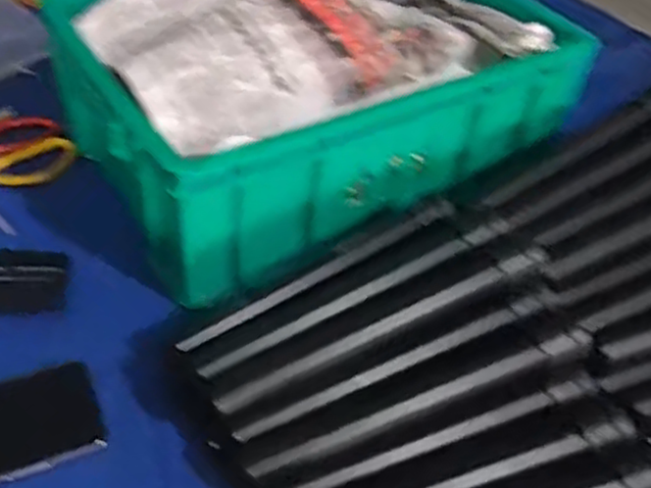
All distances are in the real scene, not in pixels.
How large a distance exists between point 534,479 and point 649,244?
0.229 m

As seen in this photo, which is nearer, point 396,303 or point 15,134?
point 396,303

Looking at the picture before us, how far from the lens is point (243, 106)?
552mm

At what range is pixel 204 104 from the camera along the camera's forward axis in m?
0.539

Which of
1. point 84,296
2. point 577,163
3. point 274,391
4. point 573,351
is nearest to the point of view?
point 274,391

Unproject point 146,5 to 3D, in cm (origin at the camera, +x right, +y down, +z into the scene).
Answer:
(-15.6, -20.8, 62.7)

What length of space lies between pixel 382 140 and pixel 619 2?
167.0cm

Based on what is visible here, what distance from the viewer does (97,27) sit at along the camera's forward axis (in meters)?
0.609

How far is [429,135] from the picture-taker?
60.6 centimetres

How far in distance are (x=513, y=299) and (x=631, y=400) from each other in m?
0.105

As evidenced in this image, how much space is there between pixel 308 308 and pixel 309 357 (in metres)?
0.041

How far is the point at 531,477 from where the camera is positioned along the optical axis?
47.9cm

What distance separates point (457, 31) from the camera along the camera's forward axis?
2.168 ft

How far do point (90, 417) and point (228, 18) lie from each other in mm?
325

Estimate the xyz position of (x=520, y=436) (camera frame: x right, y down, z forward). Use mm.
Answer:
(127, 126, 498)

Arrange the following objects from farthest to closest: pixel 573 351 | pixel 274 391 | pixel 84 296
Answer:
pixel 84 296 → pixel 573 351 → pixel 274 391

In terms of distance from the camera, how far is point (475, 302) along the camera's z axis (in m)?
0.512

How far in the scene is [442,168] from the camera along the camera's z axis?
0.658 metres

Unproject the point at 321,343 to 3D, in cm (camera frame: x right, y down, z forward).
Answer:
(-0.3, 6.5, 48.3)

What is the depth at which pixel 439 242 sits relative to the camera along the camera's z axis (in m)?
0.544

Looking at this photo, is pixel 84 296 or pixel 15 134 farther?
pixel 15 134

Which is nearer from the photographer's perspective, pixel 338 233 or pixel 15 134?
pixel 338 233

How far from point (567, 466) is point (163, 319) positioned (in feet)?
0.990
